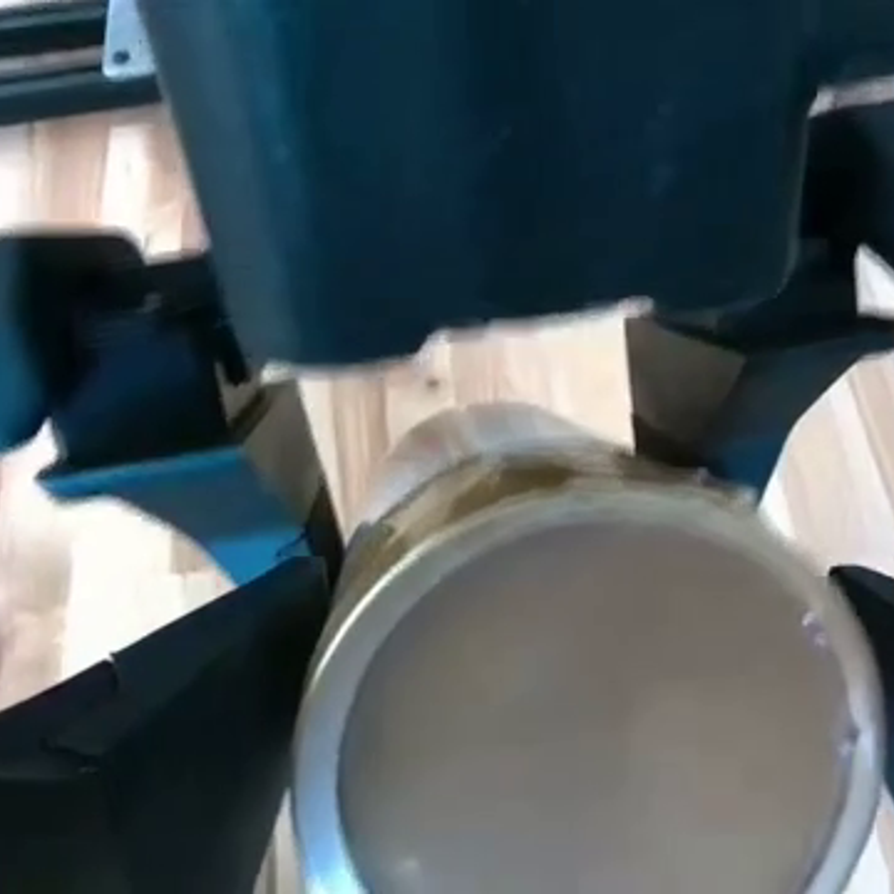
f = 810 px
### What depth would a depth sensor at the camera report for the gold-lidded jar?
3.4 inches

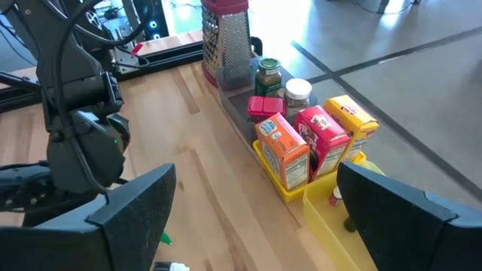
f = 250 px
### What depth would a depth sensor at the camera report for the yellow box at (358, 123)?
13.3 inches

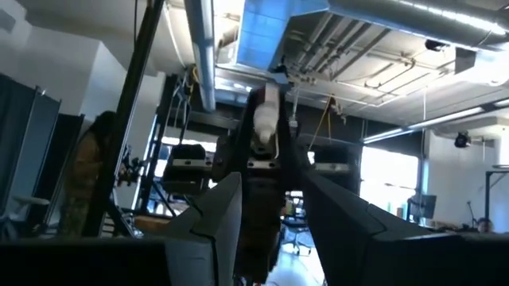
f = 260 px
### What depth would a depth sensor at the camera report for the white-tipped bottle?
7.3 inches

